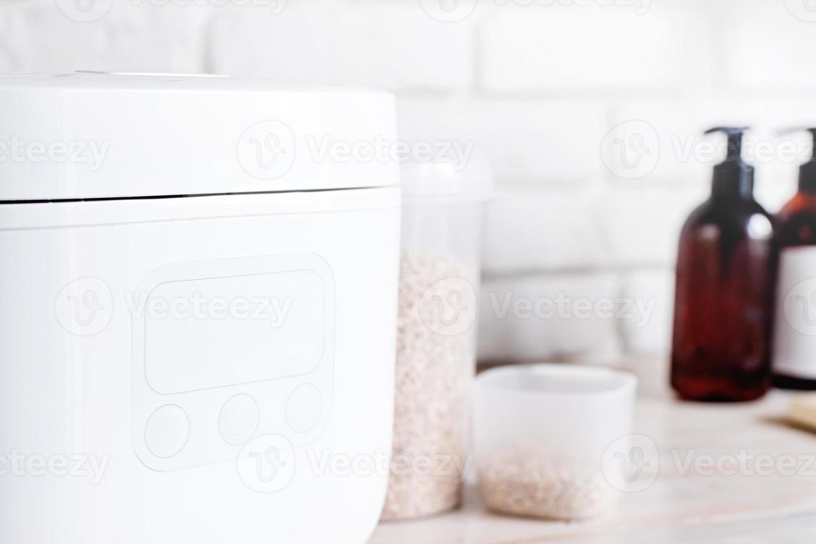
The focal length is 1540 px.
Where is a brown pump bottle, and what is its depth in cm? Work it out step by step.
Position in the image: (725, 288)
Edge pixels: (716, 399), (734, 127)
Size in the image = sqrt((734 - 716)**2 + (399 - 127)**2) = 273 px
Real size ~ 22.1 cm
Depth = focal length * real size / size in the image = 1540 * 22.1 / 273 = 124.7 cm
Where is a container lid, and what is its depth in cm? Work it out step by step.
Position in the image: (446, 180)
Edge pixels: (401, 181), (491, 179)
Size in the image = sqrt((491 - 401)**2 + (181 - 179)**2) = 90 px
Real size ~ 5.8 cm
Depth = focal length * real size / size in the image = 1540 * 5.8 / 90 = 99.2 cm
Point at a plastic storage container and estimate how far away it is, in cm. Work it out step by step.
Position in the image: (434, 336)
Edge pixels: (423, 514), (447, 164)
Size in the image = sqrt((447 - 423)**2 + (514 - 164)**2) = 351 px
Real size ~ 22.7 cm
Depth = focal length * real size / size in the image = 1540 * 22.7 / 351 = 99.6 cm
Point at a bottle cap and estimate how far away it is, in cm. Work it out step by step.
Position in the image: (732, 166)
Edge pixels: (730, 127), (734, 195)
Size in the image = sqrt((734 - 730)**2 + (195 - 127)**2) = 68 px
Real size ~ 5.5 cm
Depth = focal length * real size / size in the image = 1540 * 5.5 / 68 = 124.6 cm
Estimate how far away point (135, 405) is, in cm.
80.3
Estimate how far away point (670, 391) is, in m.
1.280
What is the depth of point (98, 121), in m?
0.775
